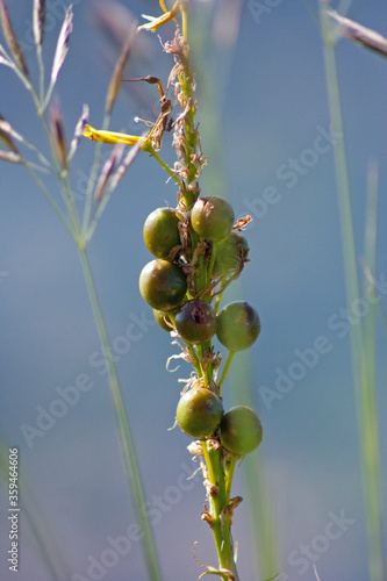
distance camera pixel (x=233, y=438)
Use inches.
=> Maybe 7.5 in.
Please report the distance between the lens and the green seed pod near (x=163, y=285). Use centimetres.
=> Looks like 19.4 cm.
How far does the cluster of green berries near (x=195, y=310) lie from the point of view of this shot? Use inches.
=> The cluster of green berries near (x=195, y=310) sits about 7.5 in away.
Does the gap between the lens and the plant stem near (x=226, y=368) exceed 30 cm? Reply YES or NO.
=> NO
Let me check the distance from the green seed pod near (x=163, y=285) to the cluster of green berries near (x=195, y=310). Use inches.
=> approx 0.4 in
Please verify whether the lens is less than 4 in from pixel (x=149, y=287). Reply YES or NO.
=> NO
